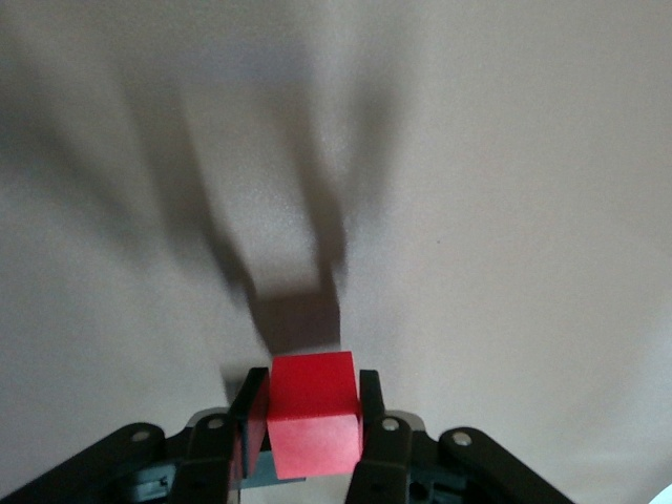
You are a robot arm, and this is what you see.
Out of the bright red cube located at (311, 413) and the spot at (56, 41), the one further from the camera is the bright red cube located at (311, 413).
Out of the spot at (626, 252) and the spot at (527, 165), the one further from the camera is the spot at (626, 252).
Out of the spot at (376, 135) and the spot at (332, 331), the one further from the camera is the spot at (332, 331).
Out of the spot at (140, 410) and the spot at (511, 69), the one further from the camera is the spot at (140, 410).
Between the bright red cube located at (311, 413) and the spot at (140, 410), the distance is 4.6 inches.
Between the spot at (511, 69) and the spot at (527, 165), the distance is 1.5 inches.
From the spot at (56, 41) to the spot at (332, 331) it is 5.9 inches.
